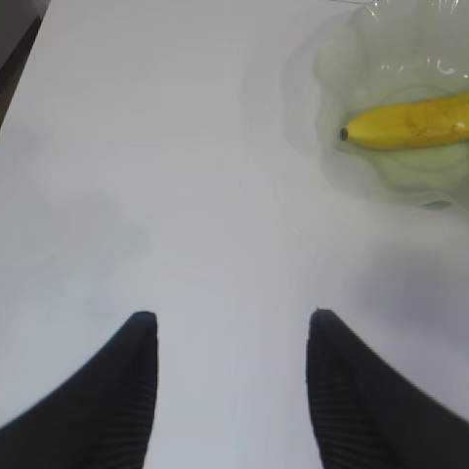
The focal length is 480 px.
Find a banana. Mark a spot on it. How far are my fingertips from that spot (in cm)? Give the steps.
Where the fingertips would meet: pixel (232, 345), depth ≈ 12.0 cm
Banana: pixel (444, 116), depth ≈ 40.3 cm
Forward = object depth - fingertip depth = 40.3 - 12.0 = 28.3 cm
Right of the fingertips ≈ 18.1 cm
Down from the fingertips ≈ -11.6 cm
Total distance = sqrt(forward^2 + right^2 + down^2) = sqrt(28.3^2 + 18.1^2 + (-11.6)^2) = 35.5 cm
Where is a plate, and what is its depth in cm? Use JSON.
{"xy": [380, 59], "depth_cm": 44.7}
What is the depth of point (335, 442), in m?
0.096
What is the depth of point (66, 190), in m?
0.437
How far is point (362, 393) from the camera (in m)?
0.081
